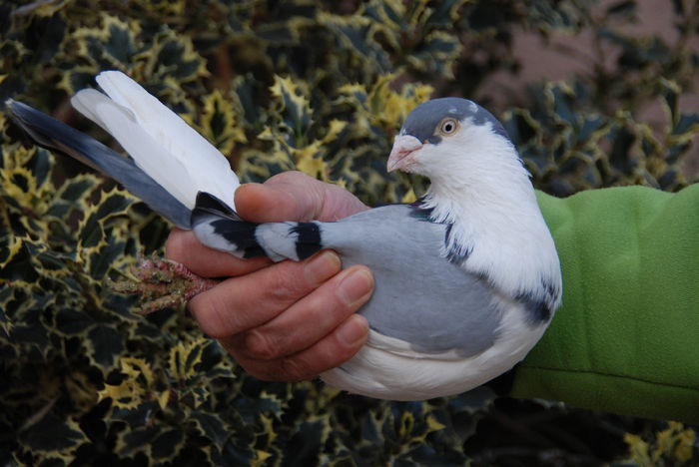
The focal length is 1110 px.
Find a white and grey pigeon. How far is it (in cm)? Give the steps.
Pixel: (410, 250)
Edge pixels: (11, 103), (554, 306)
Size in pixels = √((554 − 11)² + (306 − 103)²) = 580 px
Actual size ≈ 28.0 cm
Distance from the camera = focal length × actual size ÷ size in pixels = 1110 × 28.0 ÷ 580 = 53.6 cm
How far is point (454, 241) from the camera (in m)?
0.532
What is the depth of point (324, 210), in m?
0.626
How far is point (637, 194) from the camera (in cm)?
65.7
